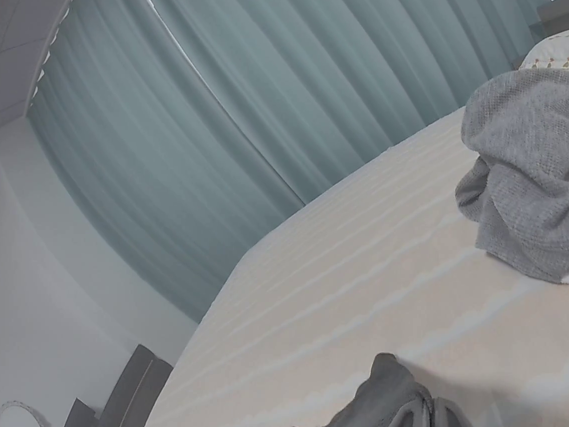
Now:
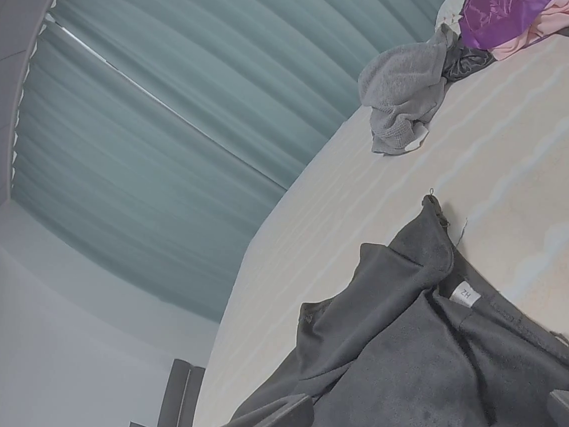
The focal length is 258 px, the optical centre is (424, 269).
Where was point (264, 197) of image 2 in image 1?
[276, 205]
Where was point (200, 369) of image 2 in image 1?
[165, 366]
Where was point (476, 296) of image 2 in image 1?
out of view
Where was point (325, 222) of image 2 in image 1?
[351, 335]
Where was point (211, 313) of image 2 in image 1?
[189, 308]
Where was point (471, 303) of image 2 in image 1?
out of view
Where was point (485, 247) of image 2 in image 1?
out of view
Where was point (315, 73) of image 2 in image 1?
[369, 84]
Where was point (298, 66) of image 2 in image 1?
[353, 70]
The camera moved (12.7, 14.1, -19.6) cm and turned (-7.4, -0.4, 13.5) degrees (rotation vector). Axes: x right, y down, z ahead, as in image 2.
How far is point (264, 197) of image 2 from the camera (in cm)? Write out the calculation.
Same point in image 1: (276, 205)
Lens distortion: too large to triangulate
Estimated depth ~ 151.6 cm
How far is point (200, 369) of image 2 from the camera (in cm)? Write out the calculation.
Same point in image 1: (165, 366)
Lens distortion: too large to triangulate
Estimated depth ~ 171.8 cm
